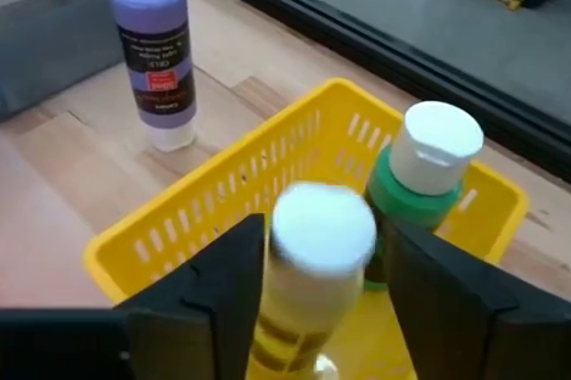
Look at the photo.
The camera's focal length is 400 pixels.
<question>Someone wants to drag the white cap seen at column 322, row 228 to the green bottle seen at column 423, row 173. Do they drag it right or left in the picture?</question>
<answer>Right.</answer>
<question>Given the location of the yellow basket seen at column 202, row 205, what camera-frame translation (left/right, up/down, forward/back) would bring the green bottle seen at column 423, row 173 to it?</question>
<answer>83mm left, then 15mm down, then 39mm forward.</answer>
<question>Look at the white cap seen at column 322, row 228. Is the yellow basket seen at column 202, row 205 closer to the camera than that, or farther?</question>
<answer>Farther.</answer>
